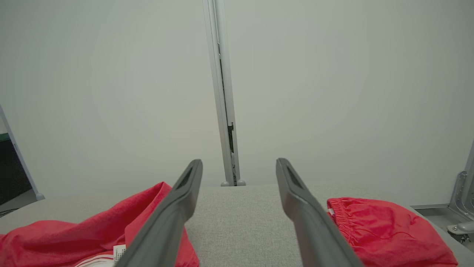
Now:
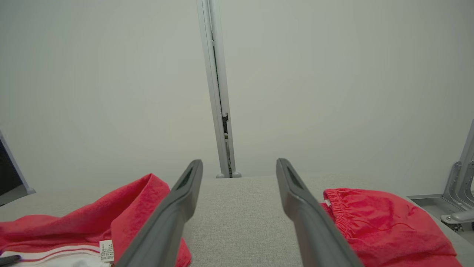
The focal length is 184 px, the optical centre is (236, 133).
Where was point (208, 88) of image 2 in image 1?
[214, 97]
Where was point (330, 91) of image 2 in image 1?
[333, 100]
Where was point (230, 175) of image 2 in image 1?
[235, 184]
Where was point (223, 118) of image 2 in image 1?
[229, 127]
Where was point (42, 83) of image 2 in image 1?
[54, 92]
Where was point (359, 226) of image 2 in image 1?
[361, 234]
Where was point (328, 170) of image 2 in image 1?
[332, 178]
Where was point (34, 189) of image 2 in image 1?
[44, 195]
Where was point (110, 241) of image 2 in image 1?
[124, 246]
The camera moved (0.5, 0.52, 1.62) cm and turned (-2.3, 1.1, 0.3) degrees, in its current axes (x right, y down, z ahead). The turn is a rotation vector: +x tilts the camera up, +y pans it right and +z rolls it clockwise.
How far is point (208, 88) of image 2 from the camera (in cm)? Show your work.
In image 1: (214, 97)
Lens distortion: small
Corrected for the turn = (214, 97) rotated by (2.3, -1.1, -0.3) degrees = (210, 89)
Disparity in x = 210 − 208 = 2 px, too small to triangulate
Estimated depth ≈ 69.4 cm
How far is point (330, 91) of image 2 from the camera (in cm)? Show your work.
In image 1: (333, 100)
Lens distortion: small
Corrected for the turn = (333, 100) rotated by (2.3, -1.1, -0.3) degrees = (329, 92)
Disparity in x = 329 − 330 = -1 px, too small to triangulate
Estimated depth ≈ 68.1 cm
